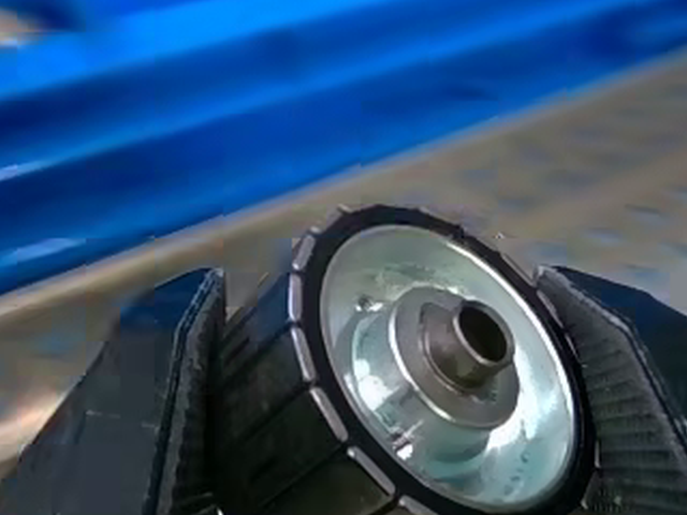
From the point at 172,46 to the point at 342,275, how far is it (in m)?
0.079

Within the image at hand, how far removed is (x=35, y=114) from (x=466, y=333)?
94 millimetres

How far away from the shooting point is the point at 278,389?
7.6cm

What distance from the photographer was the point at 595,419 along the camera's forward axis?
84 millimetres

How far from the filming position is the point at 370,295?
0.280 feet

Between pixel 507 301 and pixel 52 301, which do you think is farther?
pixel 52 301

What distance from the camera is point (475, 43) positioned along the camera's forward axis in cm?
17.7

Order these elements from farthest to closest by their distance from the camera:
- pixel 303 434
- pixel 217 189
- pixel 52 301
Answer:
pixel 217 189 > pixel 52 301 > pixel 303 434

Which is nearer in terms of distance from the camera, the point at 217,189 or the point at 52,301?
the point at 52,301

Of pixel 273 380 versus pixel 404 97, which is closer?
pixel 273 380

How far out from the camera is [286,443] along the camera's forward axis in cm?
7.5

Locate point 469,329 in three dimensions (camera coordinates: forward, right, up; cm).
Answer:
(8.3, 1.2, -0.7)

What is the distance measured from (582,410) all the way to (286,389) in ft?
0.100

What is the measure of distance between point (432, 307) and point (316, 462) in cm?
1.9

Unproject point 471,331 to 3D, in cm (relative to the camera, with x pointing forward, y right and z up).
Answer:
(8.3, 1.2, -0.7)

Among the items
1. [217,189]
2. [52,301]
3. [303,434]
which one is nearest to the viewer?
[303,434]

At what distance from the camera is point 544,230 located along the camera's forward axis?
0.197m

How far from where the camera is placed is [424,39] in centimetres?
17.2

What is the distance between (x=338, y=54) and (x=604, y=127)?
0.063 m

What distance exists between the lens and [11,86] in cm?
13.6

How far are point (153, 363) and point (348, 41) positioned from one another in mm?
104

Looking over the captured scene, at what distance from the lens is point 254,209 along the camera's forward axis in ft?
0.508

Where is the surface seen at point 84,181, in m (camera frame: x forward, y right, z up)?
(0.156, -0.049, 0.014)
